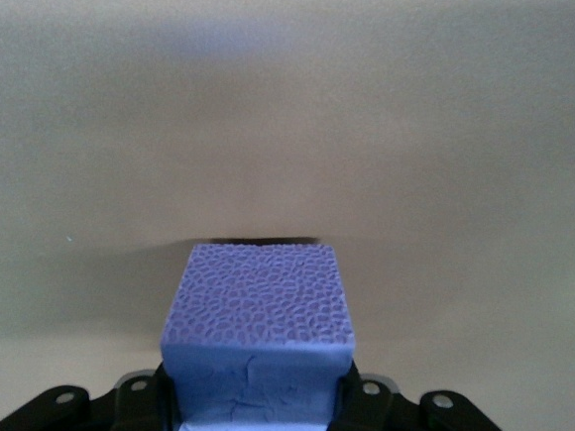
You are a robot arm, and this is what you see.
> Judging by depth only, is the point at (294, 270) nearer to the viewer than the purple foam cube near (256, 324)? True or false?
False.
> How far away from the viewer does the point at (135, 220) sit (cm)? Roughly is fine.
That's 16 cm.
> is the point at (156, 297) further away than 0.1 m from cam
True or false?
True.
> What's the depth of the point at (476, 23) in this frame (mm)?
129 mm.
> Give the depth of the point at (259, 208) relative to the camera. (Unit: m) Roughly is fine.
Maybe 0.16 m.
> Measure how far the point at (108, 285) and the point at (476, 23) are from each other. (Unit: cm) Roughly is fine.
19 cm or so.
